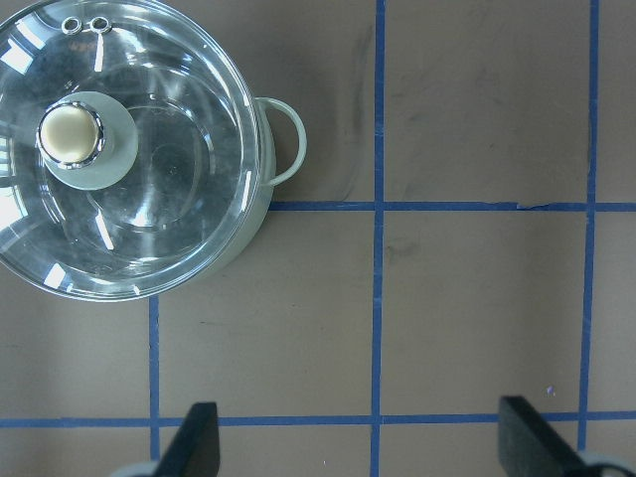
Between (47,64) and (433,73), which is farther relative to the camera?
(433,73)

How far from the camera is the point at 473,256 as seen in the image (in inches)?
20.03

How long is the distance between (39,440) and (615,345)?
654 millimetres

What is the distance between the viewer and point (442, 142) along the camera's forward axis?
0.50m

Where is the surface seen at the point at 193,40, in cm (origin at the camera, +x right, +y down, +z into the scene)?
(-10.3, -15.4, 36.2)

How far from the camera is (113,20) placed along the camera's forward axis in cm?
36.5

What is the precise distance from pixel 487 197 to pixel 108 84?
1.278ft

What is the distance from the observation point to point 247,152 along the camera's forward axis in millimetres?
371

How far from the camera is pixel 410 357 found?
512 mm

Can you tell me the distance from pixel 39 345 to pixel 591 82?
668mm

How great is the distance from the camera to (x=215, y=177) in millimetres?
390

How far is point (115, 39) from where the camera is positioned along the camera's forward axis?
1.232ft

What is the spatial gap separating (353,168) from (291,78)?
116 mm

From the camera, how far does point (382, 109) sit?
0.50 m

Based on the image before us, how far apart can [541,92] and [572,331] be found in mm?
268

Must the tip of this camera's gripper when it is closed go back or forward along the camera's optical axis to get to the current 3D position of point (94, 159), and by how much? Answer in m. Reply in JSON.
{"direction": "forward", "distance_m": 0.134}

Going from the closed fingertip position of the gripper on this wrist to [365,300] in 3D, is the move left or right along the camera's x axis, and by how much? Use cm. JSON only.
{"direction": "right", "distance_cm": 3.5}

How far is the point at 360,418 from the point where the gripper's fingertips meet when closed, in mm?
383

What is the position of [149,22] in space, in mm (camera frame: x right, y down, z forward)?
(-138, -169, 363)

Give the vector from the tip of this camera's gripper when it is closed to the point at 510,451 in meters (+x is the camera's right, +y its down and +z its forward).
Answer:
(0.045, 0.005, -0.022)

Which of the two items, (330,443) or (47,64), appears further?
(330,443)

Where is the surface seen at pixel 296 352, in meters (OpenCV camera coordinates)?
(-0.030, 0.129, 0.507)

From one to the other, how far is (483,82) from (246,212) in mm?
305

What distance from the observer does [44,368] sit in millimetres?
498
